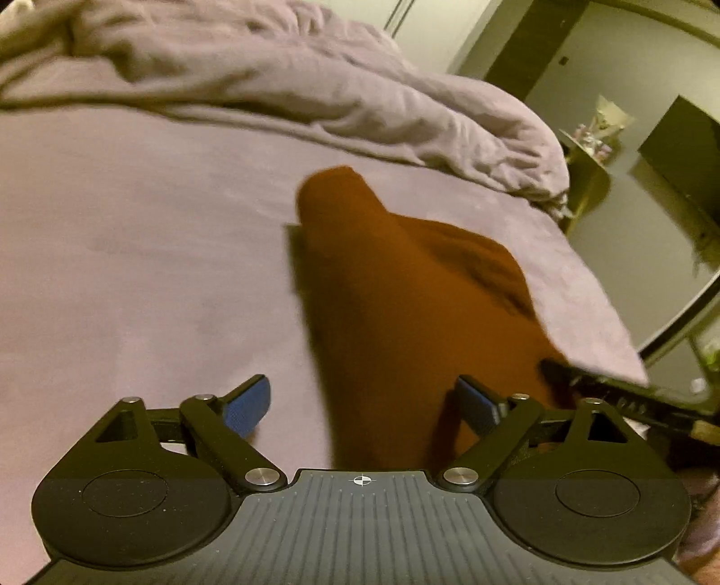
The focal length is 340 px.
1. Can you tell how far the spot at column 560, row 302 is from the camera, in millimeters? Just the number.
410
2. How far off is the spot at column 592, row 257 from whoever took this picture, in millimeters? Just the number.
1797
3. What is the depth value of the spot at column 443, row 79, in millimeters? Just the number.
569
4. How far away from the viewer does the spot at column 212, row 270 sit, in millimeters? Just the number.
224
